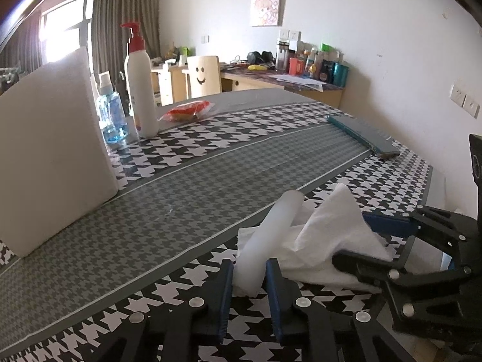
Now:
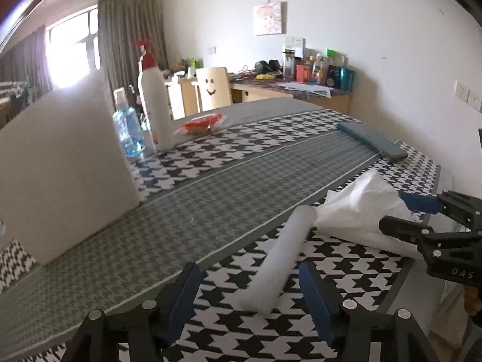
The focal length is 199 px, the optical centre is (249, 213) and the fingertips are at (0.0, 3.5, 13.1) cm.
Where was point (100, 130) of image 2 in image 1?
[78, 115]
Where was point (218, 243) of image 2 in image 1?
[197, 237]
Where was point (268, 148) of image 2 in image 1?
[255, 137]
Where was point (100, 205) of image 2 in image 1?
[76, 194]
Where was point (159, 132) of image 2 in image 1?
[142, 118]
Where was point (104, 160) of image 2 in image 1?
[81, 147]
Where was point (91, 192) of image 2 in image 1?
[67, 180]
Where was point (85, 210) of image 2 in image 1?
[60, 199]
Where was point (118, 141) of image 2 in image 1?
[96, 127]
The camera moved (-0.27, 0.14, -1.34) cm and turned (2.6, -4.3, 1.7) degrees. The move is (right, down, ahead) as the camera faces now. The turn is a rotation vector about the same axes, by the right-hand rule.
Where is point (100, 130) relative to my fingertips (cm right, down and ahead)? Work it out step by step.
Same point in image 1: (78, 115)
Lens distortion: too large to triangulate
Estimated depth ~ 12.6 cm
Right of the camera ~ -13.0 cm
Down from the camera ~ -7.2 cm
Offset = (right, down, depth) - fingertips = (-13.0, -7.2, 12.6) - (0.0, 3.5, 13.1) = (-13.0, -10.7, -0.5) cm
Is that point where the fingertips would close? no
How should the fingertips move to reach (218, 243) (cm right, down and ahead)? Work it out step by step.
Same point in image 1: (197, 237)
Lens distortion: small
Corrected for the turn = (197, 237) rotated by (-2.6, 4.3, -1.7) degrees = (213, 247)
Parallax in x = 213 - 218 = -5 px, too small to triangulate
Estimated depth ~ 16.5 cm
Right of the camera = (x - centre x) * depth / focal length = (218 - 249) * 16.5 / 199 = -2.6 cm
Down from the camera = (y - centre y) * depth / focal length = (243 - 213) * 16.5 / 199 = 2.5 cm
Offset = (right, down, depth) - fingertips = (-2.6, 2.5, 16.5) - (0.0, 3.5, 13.1) = (-2.6, -1.0, 3.4) cm
Is that point where the fingertips would close? no
